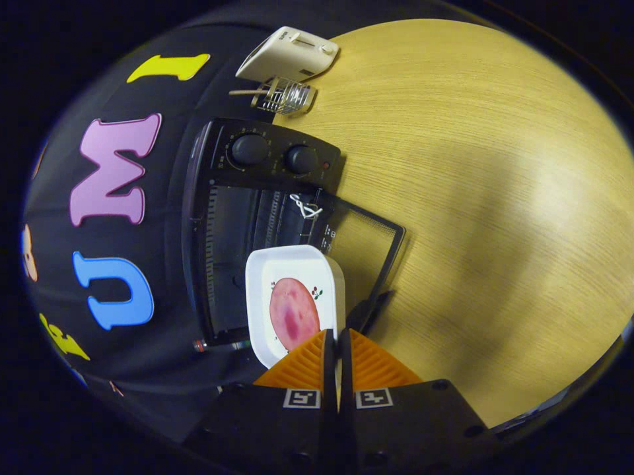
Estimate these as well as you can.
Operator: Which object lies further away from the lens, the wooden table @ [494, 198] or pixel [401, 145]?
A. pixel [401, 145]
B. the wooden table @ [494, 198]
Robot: A
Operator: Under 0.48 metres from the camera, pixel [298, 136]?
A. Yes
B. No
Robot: A
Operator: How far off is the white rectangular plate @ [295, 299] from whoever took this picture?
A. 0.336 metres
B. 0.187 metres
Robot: B
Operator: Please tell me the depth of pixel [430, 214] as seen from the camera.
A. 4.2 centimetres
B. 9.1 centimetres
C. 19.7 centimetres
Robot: C
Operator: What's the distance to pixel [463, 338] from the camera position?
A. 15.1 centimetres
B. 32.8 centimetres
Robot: A
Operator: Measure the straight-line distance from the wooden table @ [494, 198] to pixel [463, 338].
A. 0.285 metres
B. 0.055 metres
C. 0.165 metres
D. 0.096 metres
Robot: C
